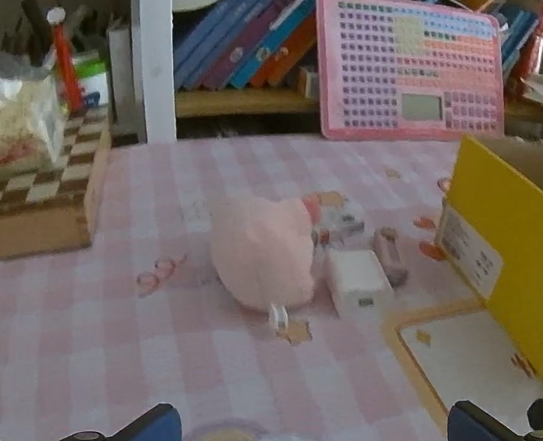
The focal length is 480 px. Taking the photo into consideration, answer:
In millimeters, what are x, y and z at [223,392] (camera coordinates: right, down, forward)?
(-32, 110, 291)

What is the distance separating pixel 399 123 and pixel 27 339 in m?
0.555

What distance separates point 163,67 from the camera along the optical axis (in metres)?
0.577

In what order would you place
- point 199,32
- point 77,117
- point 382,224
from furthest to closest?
point 199,32 > point 77,117 > point 382,224

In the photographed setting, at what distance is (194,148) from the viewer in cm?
61.2

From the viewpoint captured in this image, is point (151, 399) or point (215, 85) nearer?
point (151, 399)

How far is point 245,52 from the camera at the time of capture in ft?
2.213

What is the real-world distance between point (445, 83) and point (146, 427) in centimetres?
69.0

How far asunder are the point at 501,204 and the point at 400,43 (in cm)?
39.6

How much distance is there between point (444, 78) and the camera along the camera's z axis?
0.674 meters

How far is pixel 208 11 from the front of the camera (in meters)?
0.640

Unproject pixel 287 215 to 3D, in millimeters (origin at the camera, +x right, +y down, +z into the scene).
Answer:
(11, -3, 332)

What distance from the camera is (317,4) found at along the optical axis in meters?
0.617

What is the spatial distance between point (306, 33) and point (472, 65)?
10.36 inches

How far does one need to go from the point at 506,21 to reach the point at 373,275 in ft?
2.089

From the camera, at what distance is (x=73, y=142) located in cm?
51.3

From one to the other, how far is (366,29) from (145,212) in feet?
1.328

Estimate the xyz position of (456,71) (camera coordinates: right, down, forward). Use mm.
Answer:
(279, -240, 676)

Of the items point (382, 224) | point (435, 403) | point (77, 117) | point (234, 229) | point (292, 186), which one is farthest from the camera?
point (77, 117)

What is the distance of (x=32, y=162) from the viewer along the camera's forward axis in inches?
17.38

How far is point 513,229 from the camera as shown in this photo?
1.081ft

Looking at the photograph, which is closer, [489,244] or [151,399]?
[151,399]

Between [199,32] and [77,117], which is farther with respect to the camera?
[199,32]
